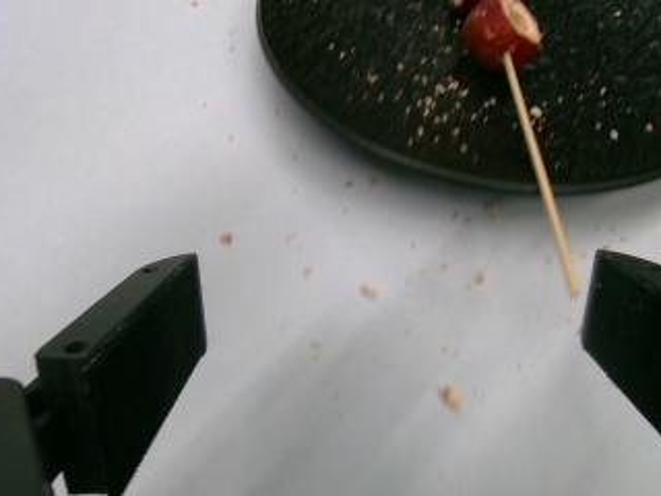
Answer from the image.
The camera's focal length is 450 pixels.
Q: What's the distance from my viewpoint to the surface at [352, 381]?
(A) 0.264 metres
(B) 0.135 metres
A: (B) 0.135 metres
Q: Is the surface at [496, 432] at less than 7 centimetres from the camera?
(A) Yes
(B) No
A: (B) No
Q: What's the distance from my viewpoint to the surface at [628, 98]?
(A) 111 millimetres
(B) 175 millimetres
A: (B) 175 millimetres
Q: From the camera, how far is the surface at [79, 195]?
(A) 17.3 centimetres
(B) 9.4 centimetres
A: (A) 17.3 centimetres
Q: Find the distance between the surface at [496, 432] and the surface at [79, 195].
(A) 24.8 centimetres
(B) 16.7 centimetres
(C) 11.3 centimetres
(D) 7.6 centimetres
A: (B) 16.7 centimetres
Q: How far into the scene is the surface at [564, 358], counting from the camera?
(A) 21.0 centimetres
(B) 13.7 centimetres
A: (B) 13.7 centimetres
